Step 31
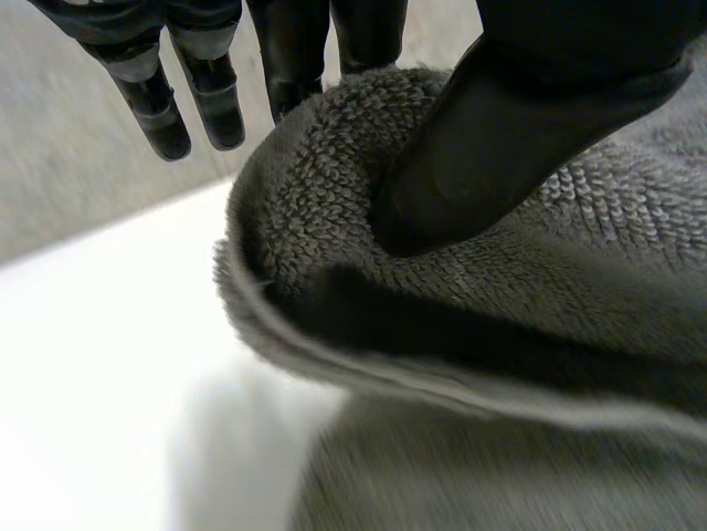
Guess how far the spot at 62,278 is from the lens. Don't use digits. forty-eight centimetres
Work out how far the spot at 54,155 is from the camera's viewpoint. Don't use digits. fifty-six centimetres
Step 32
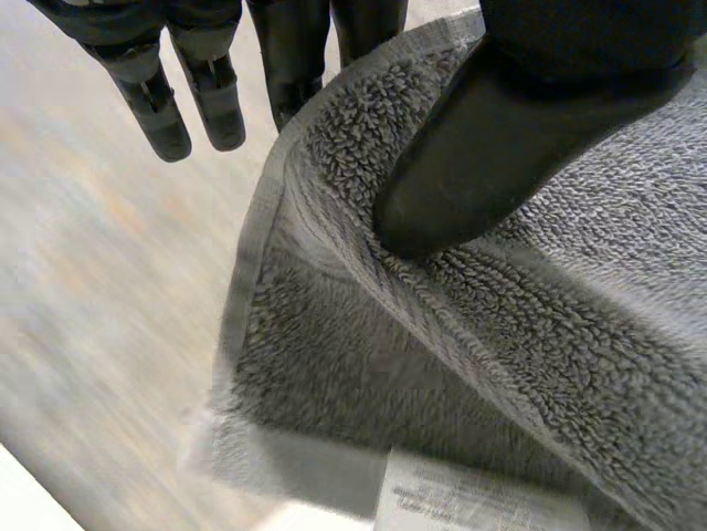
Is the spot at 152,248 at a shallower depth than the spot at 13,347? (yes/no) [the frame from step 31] no
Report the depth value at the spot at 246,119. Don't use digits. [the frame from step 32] fifty-six centimetres
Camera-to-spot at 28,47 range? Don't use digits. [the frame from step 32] fifty centimetres
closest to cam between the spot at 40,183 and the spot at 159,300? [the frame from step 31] the spot at 159,300
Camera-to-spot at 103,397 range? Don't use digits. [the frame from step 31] thirty centimetres
